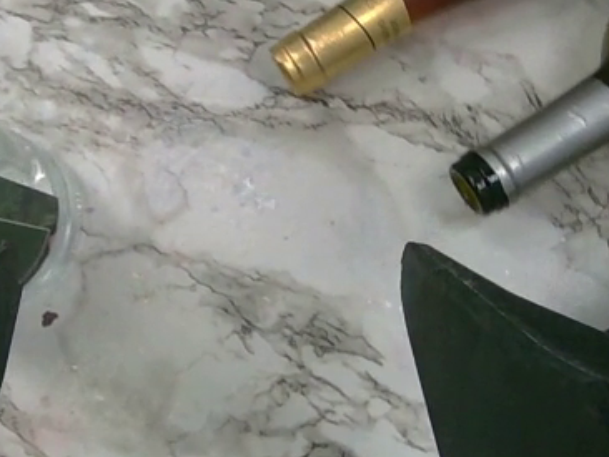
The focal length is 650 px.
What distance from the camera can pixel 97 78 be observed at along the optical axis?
0.35 m

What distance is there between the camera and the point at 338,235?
0.33 m

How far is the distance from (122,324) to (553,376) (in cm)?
27.9

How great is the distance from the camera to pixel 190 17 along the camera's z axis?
34.9 centimetres

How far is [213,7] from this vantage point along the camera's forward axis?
349mm

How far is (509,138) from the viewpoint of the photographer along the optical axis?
11.00 inches

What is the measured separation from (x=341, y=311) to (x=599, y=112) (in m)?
0.14

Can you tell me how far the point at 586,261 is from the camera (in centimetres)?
32.2

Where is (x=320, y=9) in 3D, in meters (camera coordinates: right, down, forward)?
(0.008, -0.118, 0.345)

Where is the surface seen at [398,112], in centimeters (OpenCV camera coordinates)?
(4.7, -6.0, 33.6)

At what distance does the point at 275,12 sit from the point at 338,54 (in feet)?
0.22

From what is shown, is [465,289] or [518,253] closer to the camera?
[465,289]

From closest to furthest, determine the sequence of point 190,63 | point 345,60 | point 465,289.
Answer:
point 465,289 → point 345,60 → point 190,63

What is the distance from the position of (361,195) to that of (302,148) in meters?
0.04

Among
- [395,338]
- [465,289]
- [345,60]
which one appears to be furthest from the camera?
[395,338]

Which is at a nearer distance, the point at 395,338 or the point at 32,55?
the point at 395,338

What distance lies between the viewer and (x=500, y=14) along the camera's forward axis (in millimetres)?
339

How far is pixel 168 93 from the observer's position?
13.58 inches

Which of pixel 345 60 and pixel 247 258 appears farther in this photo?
pixel 247 258

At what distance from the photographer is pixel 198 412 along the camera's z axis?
12.75 inches

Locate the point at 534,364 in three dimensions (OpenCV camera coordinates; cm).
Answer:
(2.9, 1.7, 8.8)

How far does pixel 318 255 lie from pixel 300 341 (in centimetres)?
4.3

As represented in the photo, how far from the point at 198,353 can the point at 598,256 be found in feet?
0.64
